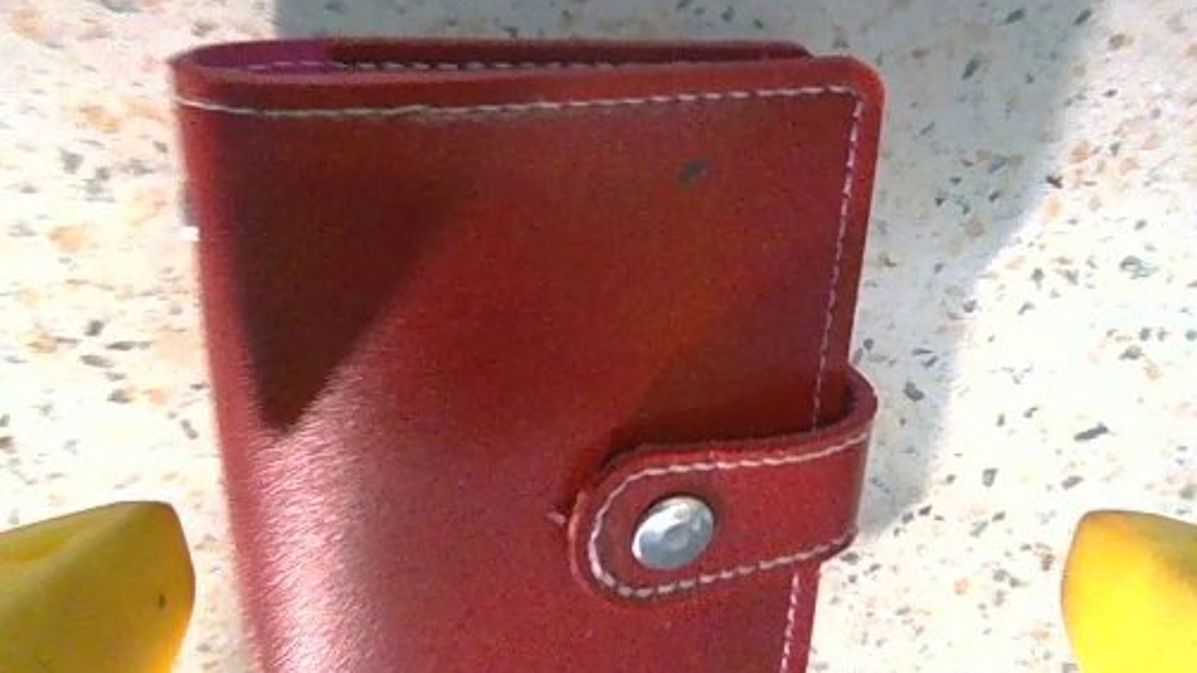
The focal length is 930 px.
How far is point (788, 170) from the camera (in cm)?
10.1
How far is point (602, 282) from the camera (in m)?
0.097
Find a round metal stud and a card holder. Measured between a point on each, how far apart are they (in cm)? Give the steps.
Round metal stud: at (675, 528), depth: about 10.6 cm
Card holder: at (528, 287), depth: about 9.5 cm
Gap in the image plane: about 3.3 cm
Depth gap = 10.6 - 9.5 = 1.1 cm
Distance = sqrt(gap in the image plane^2 + depth gap^2) = sqrt(3.3^2 + 1.1^2) = 3.5 cm
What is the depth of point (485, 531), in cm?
10.4
